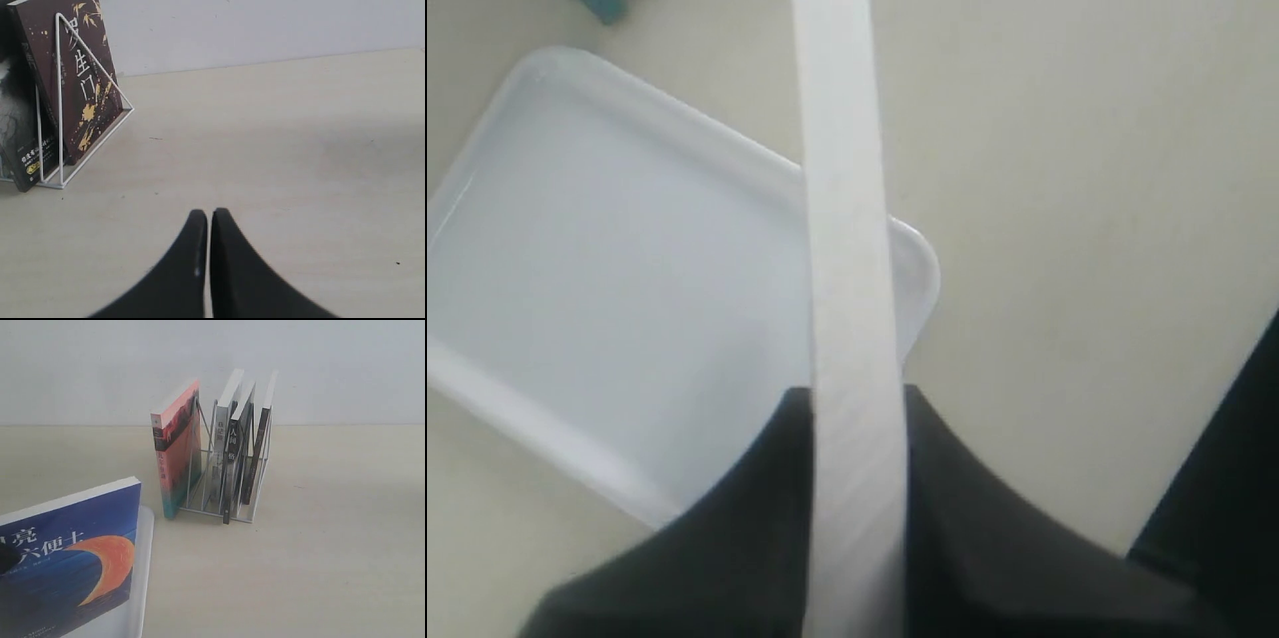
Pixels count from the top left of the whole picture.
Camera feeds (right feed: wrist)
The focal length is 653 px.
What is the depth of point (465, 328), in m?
0.364
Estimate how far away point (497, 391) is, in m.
0.358
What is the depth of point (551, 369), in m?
0.356
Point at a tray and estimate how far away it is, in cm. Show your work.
Pixel: (628, 294)
Edge pixels: (524, 444), (723, 125)
Size in pixels = sqrt((723 - 524)^2 + (444 - 125)^2) = 376 px
Real size: about 20.2 cm
Depth = focal length * real size / size in pixels = 653 * 20.2 / 376 = 35.1 cm
